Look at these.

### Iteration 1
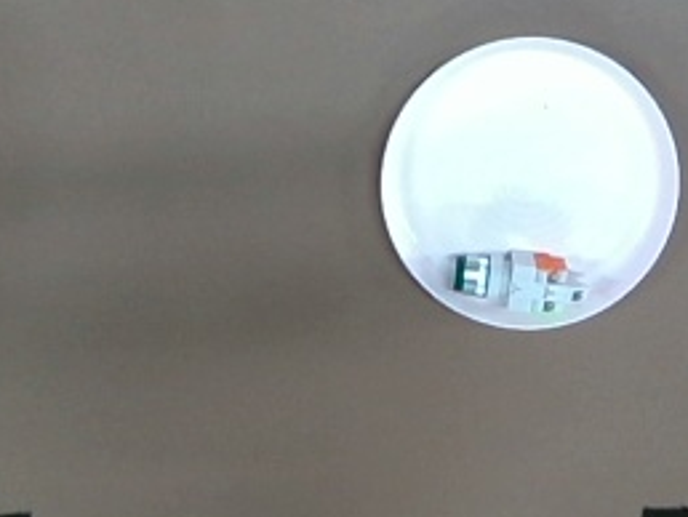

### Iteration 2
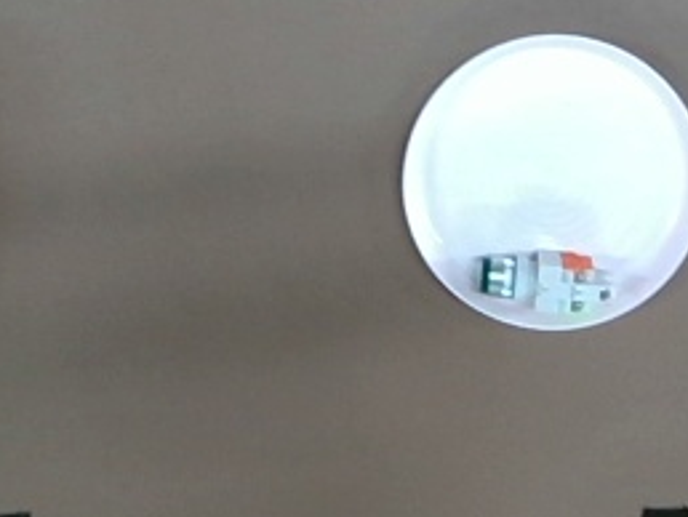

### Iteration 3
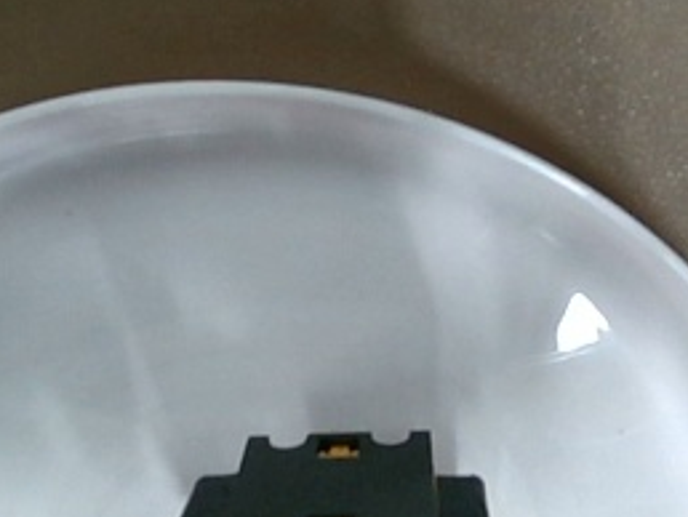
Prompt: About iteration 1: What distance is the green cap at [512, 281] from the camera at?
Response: About 0.633 metres

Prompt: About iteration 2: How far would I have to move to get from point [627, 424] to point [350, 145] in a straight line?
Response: About 0.257 metres

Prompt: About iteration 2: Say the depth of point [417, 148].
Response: About 0.641 metres

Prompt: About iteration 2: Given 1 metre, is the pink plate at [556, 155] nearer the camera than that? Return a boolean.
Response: True

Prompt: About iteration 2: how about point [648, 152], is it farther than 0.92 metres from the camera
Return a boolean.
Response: False

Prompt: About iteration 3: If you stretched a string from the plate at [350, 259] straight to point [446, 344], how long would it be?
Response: About 0.021 metres

